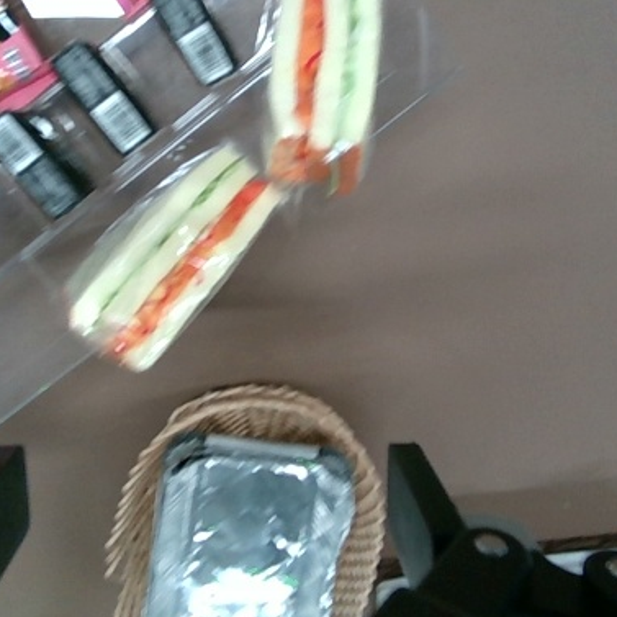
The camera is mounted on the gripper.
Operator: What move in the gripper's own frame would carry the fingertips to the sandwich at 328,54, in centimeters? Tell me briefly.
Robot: Go 4.6 cm right, 12.1 cm up and 17.0 cm forward.
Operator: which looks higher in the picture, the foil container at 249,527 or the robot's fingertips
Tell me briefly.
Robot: The robot's fingertips are higher in the picture.
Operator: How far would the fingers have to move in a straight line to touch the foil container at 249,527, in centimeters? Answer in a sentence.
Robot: Measured from the fingertips, the foil container at 249,527 is 42.5 cm away.
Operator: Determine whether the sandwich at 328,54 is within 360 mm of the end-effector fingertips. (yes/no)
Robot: yes
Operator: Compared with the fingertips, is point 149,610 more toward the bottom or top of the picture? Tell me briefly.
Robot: Point 149,610 is nearer the bottom of the picture than the fingertips.
